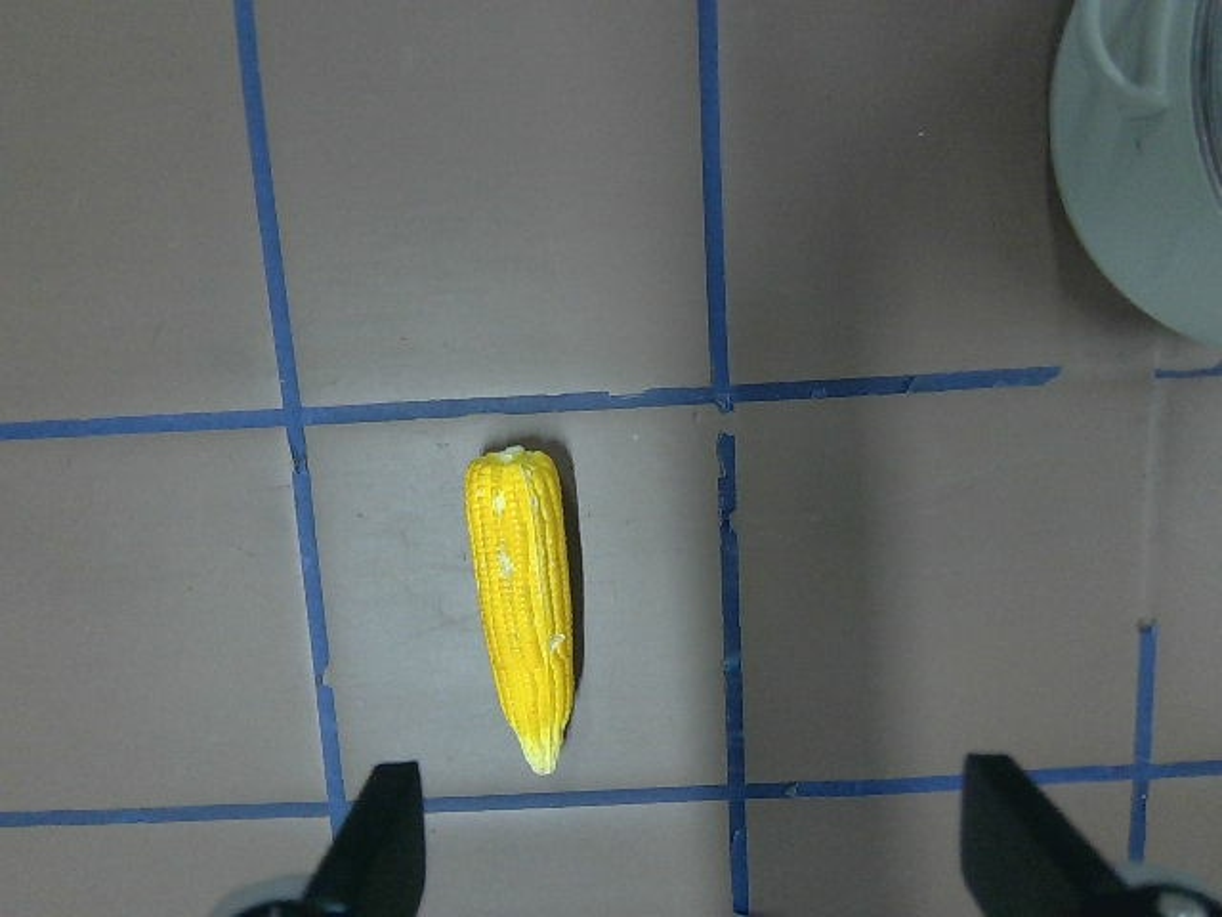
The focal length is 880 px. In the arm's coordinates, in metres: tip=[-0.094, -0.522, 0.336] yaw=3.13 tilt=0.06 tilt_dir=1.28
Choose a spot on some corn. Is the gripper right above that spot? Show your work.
Corn: pixel (516, 516)
Where the gripper would land: (648, 464)
Gap right in the image ≈ -0.069 m
Gap up in the image ≈ -0.019 m
Image right, in the arm's axes = (cos(yaw), sin(yaw)) = (cos(3.13), sin(3.13)) = (-1.000, 0.012)
Image up, in the arm's axes = (-sin(yaw), cos(yaw)) = (-0.012, -1.000)
Move = gap right · image right + gap up · image up = -0.069 · (-1.000, 0.012) + (-0.019) · (-0.012, -1.000) = (0.069, 0.018) m
New position = tip + move = (-0.094, -0.522) + (0.069, 0.018) = (-0.025, -0.504) m
Distance to move = √(0.069² + 0.018²) = 0.071 m
Lined up (within 0.02 m)? 0.071 ≥ 0.02, so no
